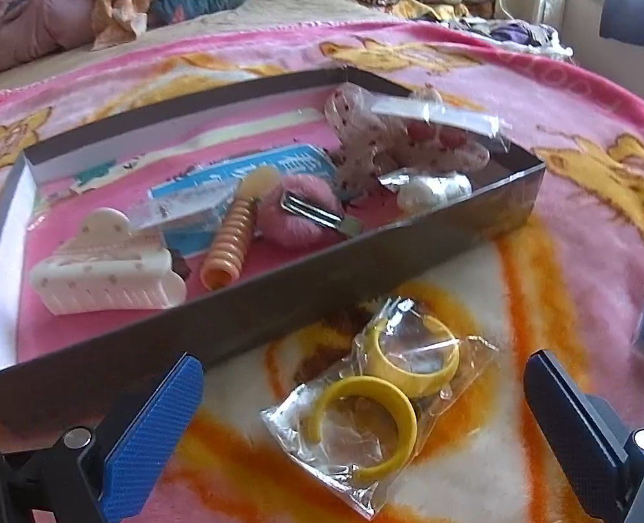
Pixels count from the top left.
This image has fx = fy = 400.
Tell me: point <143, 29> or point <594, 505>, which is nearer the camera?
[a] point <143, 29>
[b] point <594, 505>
[b]
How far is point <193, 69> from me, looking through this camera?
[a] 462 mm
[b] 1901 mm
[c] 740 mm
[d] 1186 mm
[a]
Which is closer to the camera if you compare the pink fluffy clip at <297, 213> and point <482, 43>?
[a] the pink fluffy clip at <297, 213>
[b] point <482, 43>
[a]
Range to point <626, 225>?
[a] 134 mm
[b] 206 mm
[b]
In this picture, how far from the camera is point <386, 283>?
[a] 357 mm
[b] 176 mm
[b]
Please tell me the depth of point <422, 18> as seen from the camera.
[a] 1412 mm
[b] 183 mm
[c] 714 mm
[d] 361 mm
[a]
